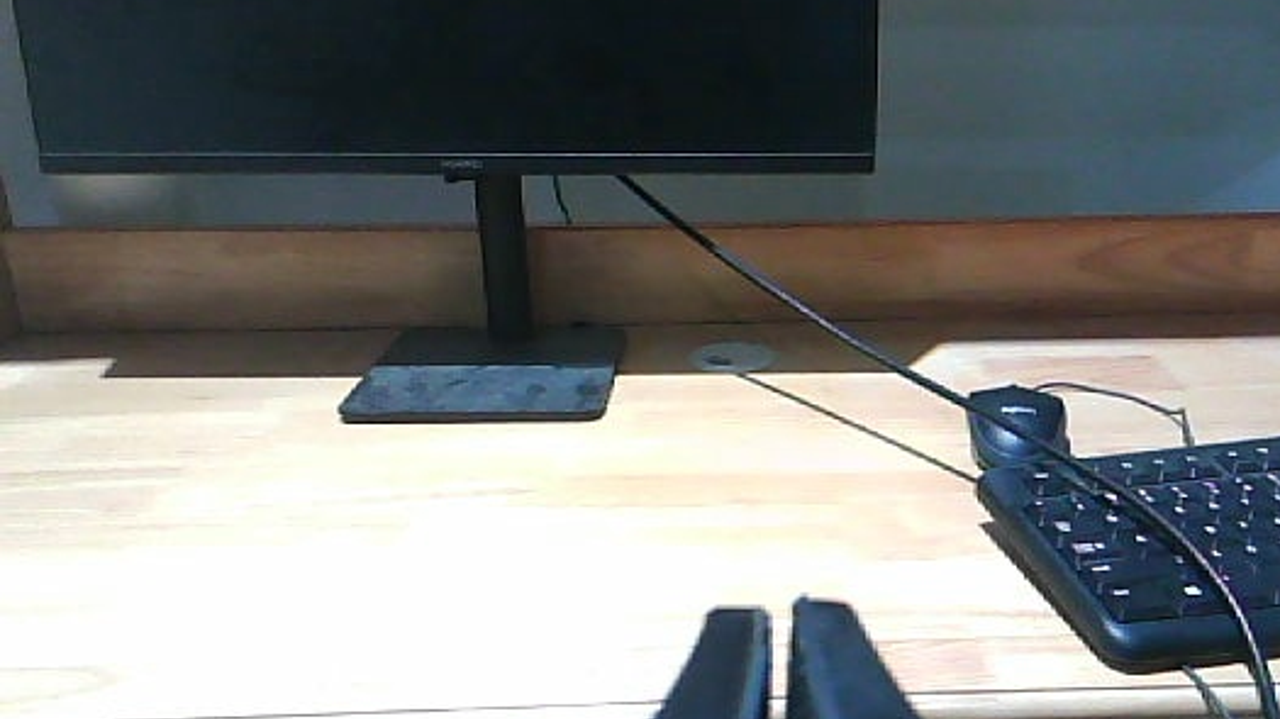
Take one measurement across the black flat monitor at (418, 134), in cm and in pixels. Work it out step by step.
Actual size: about 57.9 cm
Edges: (35, 134), (876, 134)
Size in pixels = 876 - 35 = 841 px
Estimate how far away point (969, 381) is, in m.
0.87
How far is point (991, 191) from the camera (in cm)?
144.7
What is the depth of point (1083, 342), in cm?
94.8
